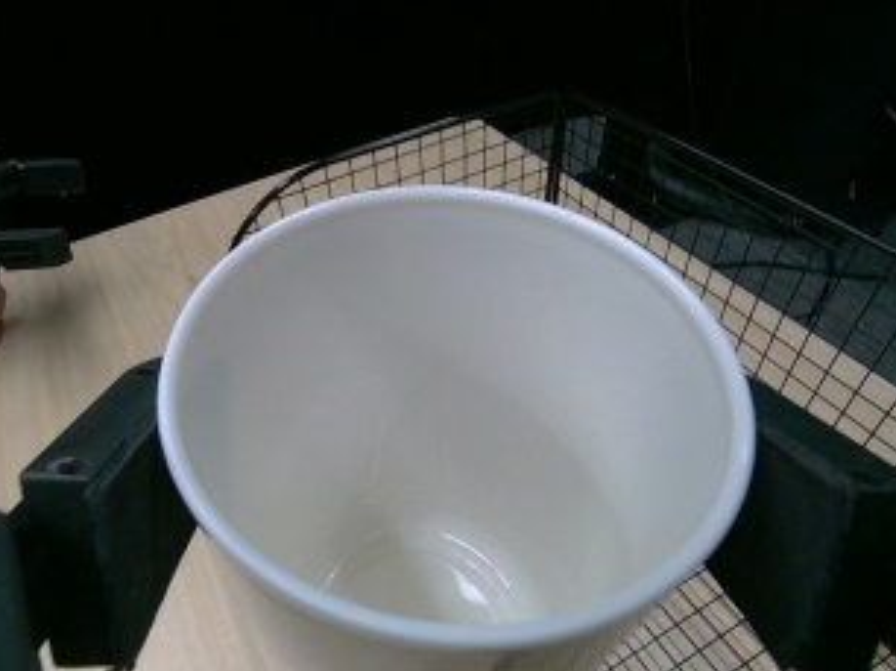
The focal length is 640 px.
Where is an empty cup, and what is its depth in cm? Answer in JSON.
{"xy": [452, 432], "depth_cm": 11.8}
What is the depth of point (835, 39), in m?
1.252
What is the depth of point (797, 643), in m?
0.065
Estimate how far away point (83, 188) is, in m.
0.472
